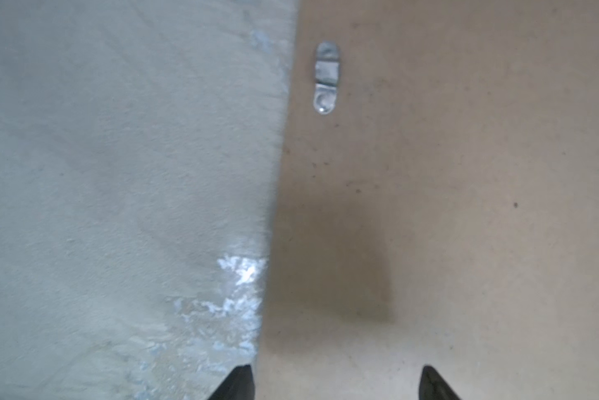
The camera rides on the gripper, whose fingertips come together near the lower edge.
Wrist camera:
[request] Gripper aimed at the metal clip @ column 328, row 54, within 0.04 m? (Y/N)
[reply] N
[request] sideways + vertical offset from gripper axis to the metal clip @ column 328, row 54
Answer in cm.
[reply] Left by 0.1 cm, up by 9.4 cm
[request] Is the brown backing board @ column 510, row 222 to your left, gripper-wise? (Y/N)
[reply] N
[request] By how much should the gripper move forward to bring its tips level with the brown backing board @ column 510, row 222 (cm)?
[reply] Around 3.7 cm
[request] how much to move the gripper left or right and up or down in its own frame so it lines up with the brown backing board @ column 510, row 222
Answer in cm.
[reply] Right by 7.1 cm, up by 3.9 cm
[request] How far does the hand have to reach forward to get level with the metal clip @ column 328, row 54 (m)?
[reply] Around 0.053 m
